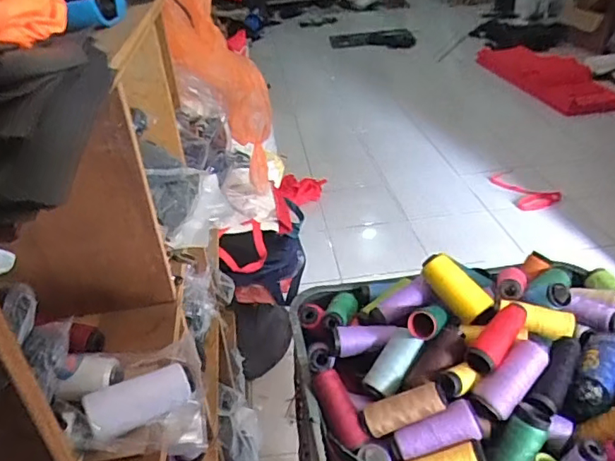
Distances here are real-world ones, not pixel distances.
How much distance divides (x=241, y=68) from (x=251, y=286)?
0.648m

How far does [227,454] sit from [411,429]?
46.5 cm

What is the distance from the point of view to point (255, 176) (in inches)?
62.64

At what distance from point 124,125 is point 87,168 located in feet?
0.234

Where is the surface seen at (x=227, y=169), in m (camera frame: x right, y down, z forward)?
(-0.219, -0.168, 1.432)

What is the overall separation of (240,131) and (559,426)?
3.407 feet

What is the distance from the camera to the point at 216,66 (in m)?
1.239

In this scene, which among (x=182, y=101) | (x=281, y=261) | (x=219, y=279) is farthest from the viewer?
(x=281, y=261)

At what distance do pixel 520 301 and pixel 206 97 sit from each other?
2.810 feet

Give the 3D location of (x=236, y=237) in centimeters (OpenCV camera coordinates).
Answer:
(-19.9, 1.9, 147.3)

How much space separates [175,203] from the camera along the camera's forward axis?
2.809ft

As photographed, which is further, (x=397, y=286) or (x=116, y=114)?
(x=397, y=286)

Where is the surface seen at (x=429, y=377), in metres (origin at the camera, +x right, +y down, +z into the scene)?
(0.165, 0.200, 0.731)

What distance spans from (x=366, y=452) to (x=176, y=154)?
23.17 inches

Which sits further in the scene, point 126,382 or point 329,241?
point 329,241

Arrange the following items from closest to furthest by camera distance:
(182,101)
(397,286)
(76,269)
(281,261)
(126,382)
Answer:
(126,382), (76,269), (397,286), (182,101), (281,261)

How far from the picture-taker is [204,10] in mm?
1152

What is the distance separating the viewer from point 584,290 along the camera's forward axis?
2.864ft

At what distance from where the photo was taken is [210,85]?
4.160 feet

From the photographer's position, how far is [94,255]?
65.7 centimetres

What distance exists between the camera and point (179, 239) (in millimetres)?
834

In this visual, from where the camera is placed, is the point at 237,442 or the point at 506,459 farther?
the point at 237,442

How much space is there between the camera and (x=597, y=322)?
785 mm
